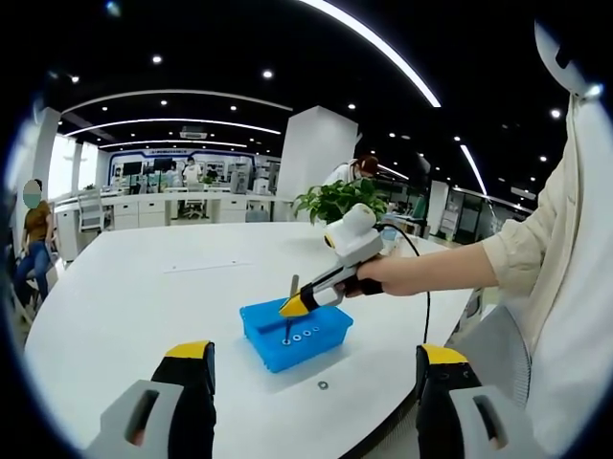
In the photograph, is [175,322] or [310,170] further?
[310,170]

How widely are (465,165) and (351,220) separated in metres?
5.32

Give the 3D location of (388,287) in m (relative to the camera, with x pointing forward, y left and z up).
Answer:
(0.278, -0.102, -0.058)

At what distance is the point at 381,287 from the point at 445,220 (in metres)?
5.67

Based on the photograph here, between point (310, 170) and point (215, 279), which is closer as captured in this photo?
point (215, 279)

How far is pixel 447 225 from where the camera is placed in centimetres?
471.9

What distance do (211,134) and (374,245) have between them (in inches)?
236.91

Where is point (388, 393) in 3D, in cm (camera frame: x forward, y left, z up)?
(23.7, -10.8, -22.4)

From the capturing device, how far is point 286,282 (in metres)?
0.55

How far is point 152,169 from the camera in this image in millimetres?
3438

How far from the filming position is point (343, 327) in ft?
1.06

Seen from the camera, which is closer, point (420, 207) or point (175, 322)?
point (175, 322)

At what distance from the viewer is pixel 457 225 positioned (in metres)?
4.67

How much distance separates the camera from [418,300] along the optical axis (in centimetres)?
54.2

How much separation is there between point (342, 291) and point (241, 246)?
59.6cm

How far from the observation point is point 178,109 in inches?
111.85

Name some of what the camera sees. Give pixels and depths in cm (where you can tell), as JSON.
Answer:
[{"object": "container", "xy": [273, 350]}, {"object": "loose washer", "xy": [323, 384], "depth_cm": 25.1}]

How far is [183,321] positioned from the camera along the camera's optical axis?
0.31 m
